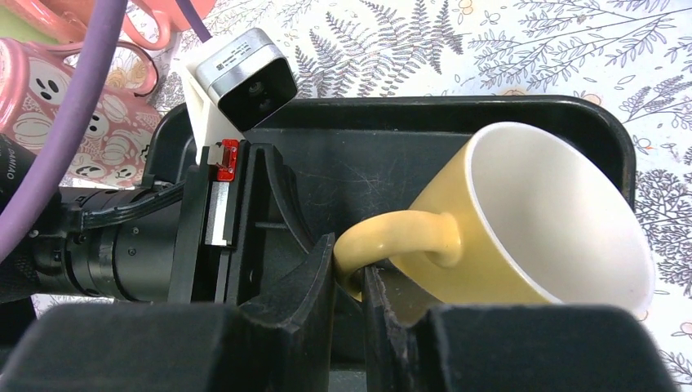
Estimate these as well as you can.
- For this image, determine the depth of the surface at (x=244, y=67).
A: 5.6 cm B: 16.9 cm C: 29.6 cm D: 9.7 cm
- B
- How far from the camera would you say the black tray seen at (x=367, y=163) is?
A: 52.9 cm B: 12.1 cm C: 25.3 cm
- C
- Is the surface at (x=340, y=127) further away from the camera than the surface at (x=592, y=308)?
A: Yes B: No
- A
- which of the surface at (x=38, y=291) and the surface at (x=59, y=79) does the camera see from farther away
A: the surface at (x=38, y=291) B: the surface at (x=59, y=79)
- B
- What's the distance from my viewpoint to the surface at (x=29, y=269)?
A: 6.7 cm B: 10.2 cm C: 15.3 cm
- C
